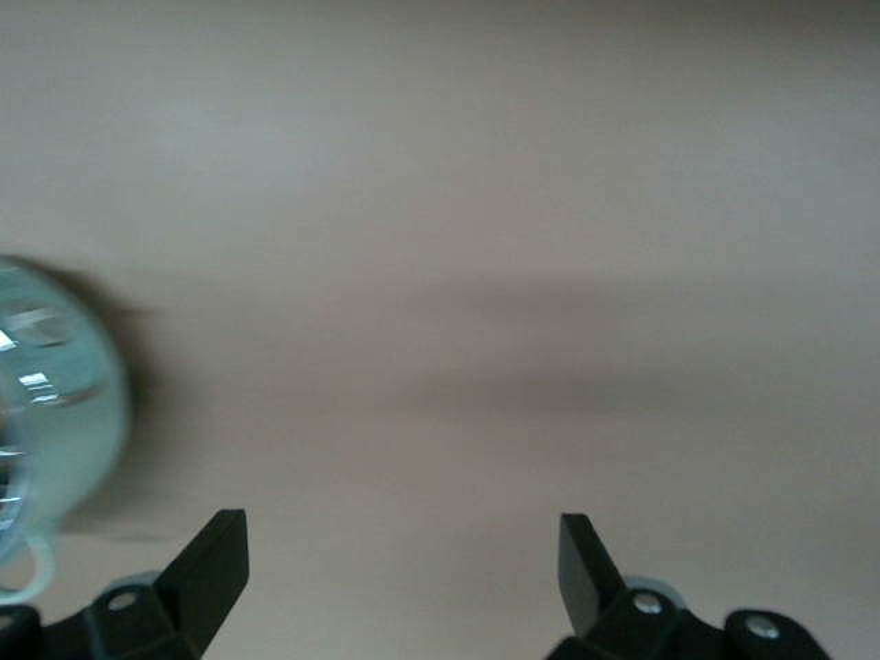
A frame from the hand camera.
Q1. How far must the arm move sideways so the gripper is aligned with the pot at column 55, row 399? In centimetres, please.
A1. 27.5 centimetres left to line up with the pot at column 55, row 399.

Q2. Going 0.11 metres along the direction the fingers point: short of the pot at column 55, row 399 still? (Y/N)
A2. Y

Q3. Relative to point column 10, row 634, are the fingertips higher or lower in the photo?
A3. In the photo, the fingertips appear higher than point column 10, row 634.

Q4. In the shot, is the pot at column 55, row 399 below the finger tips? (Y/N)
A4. N.

